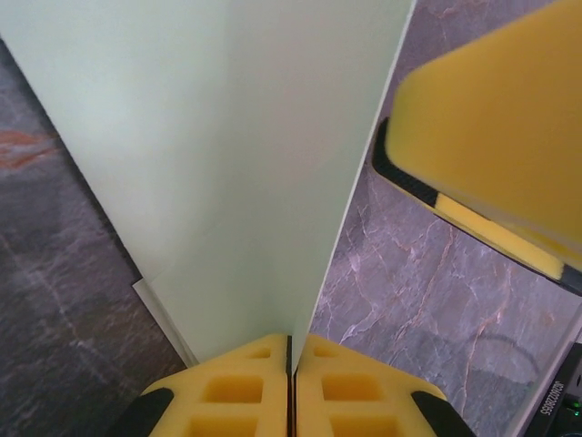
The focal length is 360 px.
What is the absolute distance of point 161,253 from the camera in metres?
0.074

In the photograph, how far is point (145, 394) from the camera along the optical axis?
0.063m

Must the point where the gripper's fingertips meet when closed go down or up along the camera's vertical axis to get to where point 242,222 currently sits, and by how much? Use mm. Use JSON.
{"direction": "up", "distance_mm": 34}

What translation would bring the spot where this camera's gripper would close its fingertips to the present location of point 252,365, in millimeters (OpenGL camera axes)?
(-8, 5, 21)

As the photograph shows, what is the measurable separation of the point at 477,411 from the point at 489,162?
19.4 cm

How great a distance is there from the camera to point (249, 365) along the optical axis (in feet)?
0.239

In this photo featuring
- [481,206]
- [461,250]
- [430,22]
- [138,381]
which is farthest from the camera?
[461,250]

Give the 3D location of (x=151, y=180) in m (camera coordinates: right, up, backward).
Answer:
(-0.027, 0.008, -0.072)

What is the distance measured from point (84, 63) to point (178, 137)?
0.070ft

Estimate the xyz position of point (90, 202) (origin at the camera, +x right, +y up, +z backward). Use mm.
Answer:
(-36, 3, -66)

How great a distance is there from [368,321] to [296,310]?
4.1 centimetres

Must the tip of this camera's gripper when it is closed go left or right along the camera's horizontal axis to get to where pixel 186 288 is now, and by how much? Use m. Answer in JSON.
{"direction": "left", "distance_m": 0.023}

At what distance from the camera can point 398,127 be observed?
61mm

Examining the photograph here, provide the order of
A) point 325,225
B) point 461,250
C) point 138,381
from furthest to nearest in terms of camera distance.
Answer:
point 461,250, point 325,225, point 138,381

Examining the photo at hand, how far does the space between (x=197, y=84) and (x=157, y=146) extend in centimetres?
1.7

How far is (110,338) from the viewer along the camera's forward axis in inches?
2.71

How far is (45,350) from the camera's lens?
0.062 m

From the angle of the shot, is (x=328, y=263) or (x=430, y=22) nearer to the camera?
(x=328, y=263)

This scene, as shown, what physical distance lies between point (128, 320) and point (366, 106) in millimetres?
76

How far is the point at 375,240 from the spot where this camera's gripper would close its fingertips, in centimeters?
5.0

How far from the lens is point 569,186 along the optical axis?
0.041 m

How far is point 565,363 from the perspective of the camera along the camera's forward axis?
30.7 centimetres

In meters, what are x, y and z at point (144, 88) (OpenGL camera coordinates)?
(-0.028, 0.026, -0.071)

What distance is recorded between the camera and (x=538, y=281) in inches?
10.00

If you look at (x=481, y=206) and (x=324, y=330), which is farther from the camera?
(x=324, y=330)

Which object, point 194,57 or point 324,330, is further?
point 324,330
